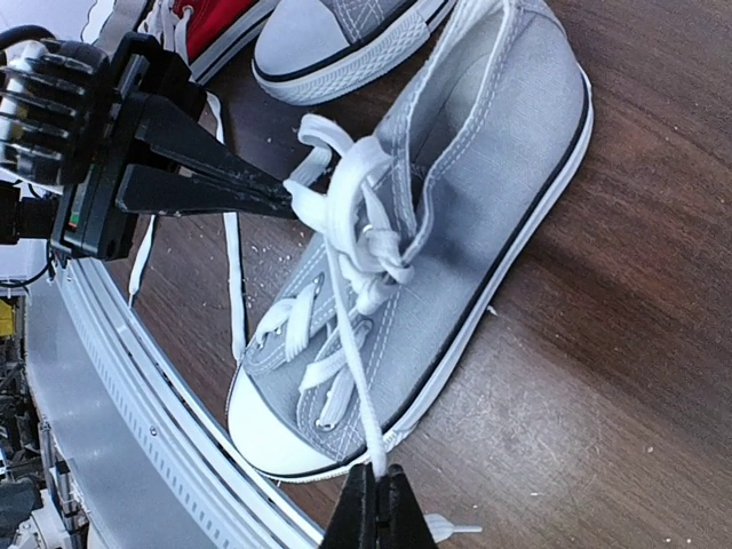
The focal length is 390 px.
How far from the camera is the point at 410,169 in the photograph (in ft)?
0.386

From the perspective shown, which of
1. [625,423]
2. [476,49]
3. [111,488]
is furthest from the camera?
[111,488]

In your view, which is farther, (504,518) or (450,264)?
(504,518)

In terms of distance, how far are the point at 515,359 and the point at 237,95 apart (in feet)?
0.804

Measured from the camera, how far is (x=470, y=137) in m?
0.125

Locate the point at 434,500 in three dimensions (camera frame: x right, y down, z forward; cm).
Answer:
(3.3, 12.0, 17.9)

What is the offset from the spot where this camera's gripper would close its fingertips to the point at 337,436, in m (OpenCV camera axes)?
(-0.017, 0.019, 0.071)

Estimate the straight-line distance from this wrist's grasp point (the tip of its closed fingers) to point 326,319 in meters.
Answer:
0.064

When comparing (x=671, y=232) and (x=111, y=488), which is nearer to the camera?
(x=671, y=232)

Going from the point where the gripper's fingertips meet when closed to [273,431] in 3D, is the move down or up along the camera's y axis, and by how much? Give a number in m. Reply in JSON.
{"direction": "down", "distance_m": 0.021}

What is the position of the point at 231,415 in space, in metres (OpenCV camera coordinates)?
(-0.075, 0.077, 0.190)

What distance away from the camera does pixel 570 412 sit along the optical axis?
5.80 inches

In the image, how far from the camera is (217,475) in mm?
268

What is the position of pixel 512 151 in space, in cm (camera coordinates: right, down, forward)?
(4.9, -4.2, 12.4)

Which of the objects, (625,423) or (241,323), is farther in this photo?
(241,323)

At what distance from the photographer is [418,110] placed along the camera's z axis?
11.6 centimetres

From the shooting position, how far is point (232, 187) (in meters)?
0.152

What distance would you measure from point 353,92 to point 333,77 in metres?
0.028

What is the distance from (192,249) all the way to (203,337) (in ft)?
0.217

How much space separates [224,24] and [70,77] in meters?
0.202

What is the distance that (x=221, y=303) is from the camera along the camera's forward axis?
0.254 meters

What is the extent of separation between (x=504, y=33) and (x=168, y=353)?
322 millimetres

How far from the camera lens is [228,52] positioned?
23.9cm

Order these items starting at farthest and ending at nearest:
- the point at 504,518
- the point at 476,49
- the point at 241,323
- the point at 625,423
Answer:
the point at 241,323 → the point at 504,518 → the point at 625,423 → the point at 476,49

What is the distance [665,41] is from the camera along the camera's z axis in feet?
0.389

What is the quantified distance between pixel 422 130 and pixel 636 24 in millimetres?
124

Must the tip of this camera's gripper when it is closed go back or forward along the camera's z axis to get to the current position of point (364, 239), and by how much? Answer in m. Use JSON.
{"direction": "forward", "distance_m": 0.021}
